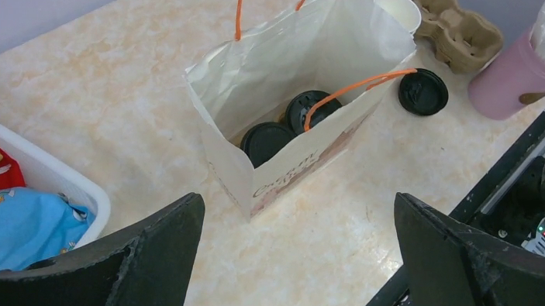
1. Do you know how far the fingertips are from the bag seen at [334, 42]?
The bag seen at [334, 42] lies roughly 332 mm from the fingertips.
